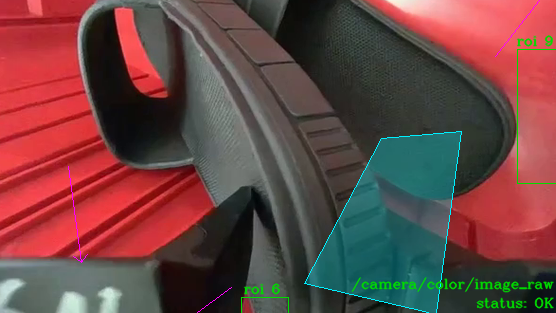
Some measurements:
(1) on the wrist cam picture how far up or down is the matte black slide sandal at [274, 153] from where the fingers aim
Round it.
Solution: 3 centimeters up
